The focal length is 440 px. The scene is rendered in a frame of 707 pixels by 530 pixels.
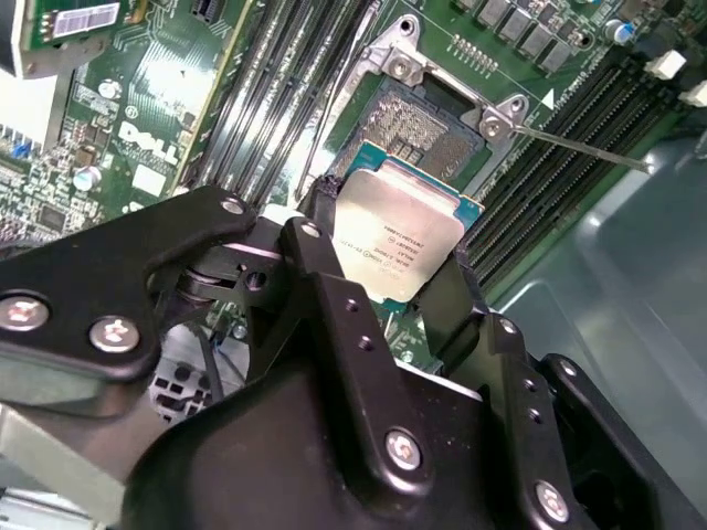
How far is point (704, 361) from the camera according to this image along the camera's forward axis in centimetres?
13.6

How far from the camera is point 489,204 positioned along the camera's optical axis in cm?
20.3

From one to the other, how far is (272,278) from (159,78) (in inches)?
4.81

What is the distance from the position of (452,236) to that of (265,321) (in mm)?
70

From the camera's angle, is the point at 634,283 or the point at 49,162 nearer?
the point at 634,283

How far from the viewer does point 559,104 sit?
0.180 meters

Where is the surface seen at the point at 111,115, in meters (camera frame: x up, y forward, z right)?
(0.064, 0.187, -0.104)

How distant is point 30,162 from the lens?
0.656 ft

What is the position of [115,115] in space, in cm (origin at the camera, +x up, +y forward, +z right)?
(6.4, 18.7, -10.2)

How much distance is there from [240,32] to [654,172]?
17.8cm

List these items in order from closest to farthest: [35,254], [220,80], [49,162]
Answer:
[35,254] < [220,80] < [49,162]

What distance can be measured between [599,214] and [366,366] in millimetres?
178

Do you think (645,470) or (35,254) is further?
(645,470)

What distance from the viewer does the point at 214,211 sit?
10.1 cm

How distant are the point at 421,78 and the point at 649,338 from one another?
12.9 centimetres

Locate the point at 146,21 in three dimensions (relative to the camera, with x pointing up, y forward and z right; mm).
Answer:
(93, 167, -80)

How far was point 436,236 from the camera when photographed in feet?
0.472

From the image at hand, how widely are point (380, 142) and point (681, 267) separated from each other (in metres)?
0.125

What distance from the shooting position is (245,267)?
104 millimetres

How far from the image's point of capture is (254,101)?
0.180 metres

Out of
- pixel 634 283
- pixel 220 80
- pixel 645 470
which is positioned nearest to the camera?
pixel 645 470

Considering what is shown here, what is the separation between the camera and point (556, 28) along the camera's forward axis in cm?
16.4

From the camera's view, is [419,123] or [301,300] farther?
[419,123]
